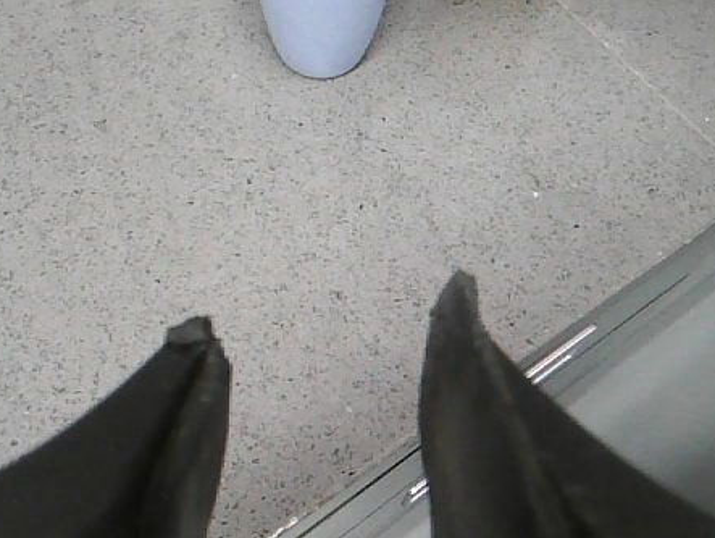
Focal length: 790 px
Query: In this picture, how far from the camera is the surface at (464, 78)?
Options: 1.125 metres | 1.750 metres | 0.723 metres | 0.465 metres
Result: 0.465 metres
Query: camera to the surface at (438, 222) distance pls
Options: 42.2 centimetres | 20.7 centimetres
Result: 42.2 centimetres
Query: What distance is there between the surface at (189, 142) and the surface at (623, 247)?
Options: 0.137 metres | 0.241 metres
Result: 0.241 metres
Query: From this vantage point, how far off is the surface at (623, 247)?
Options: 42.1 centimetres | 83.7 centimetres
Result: 42.1 centimetres
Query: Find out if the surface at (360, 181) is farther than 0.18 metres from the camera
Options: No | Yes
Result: Yes
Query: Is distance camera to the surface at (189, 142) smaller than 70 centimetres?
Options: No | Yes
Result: Yes
